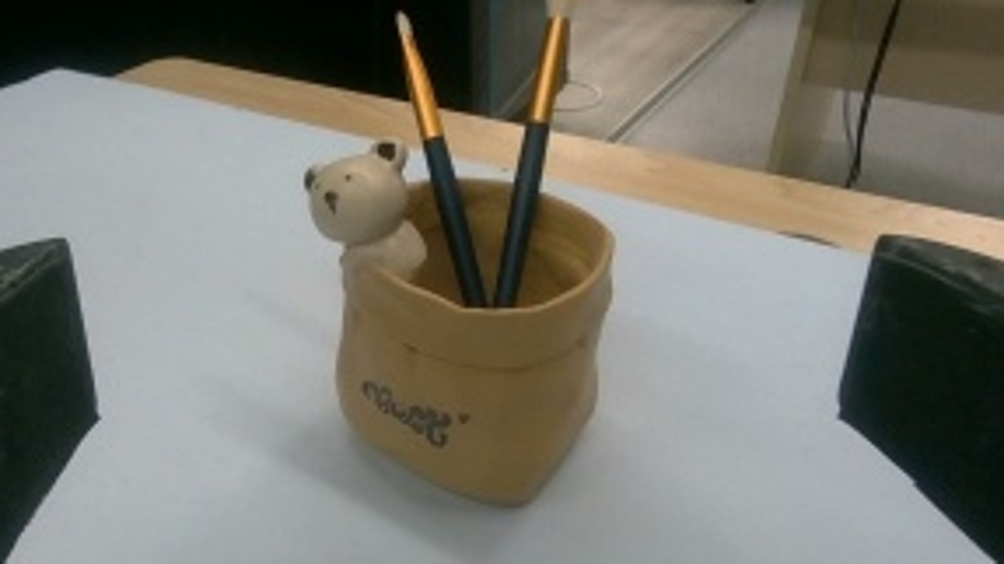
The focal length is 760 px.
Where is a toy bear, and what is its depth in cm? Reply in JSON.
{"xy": [358, 187], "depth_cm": 20.1}
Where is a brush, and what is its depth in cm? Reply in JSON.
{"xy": [421, 89], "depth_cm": 24.3}
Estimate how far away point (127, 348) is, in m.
0.31
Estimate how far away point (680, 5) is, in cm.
296.6
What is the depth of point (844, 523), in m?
0.22
